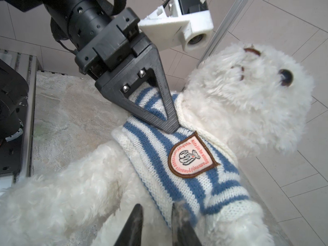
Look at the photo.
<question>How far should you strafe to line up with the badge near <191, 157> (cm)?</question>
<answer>Should be 3.4 centimetres right.</answer>
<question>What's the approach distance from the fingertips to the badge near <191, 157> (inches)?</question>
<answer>About 1.4 inches.</answer>
